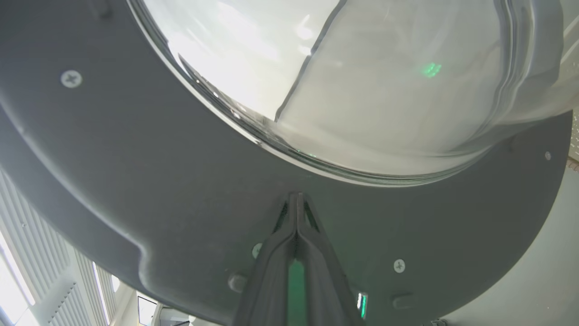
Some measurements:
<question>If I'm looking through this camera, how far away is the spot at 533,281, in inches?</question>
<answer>14.2in</answer>
